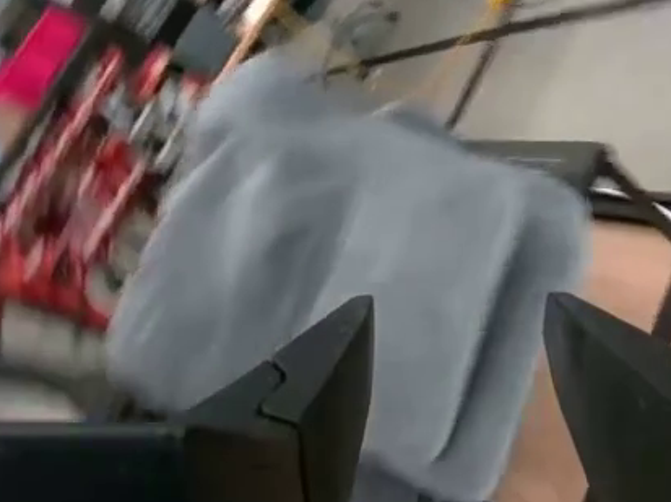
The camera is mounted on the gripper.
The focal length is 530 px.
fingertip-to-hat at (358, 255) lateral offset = left: 32 millimetres
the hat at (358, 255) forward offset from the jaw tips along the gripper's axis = 112 millimetres
